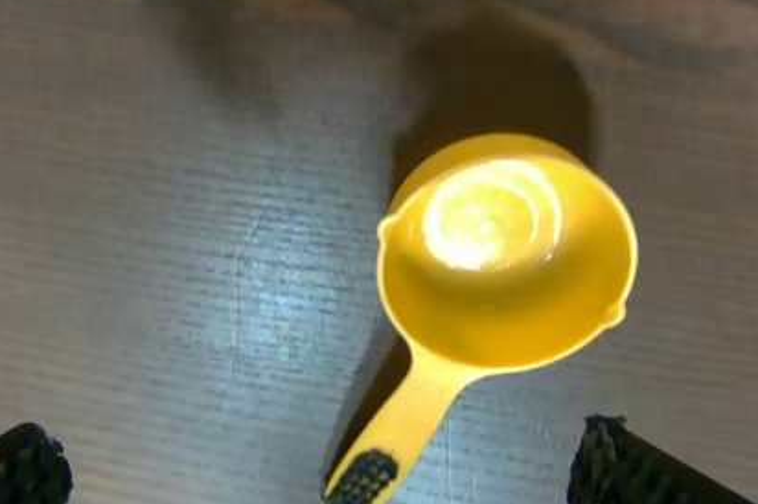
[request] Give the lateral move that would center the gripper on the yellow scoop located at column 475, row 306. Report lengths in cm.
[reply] right 5
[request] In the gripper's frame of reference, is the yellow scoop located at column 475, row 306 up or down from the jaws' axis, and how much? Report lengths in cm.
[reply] down 2
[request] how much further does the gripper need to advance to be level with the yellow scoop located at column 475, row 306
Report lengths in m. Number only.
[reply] 0.08
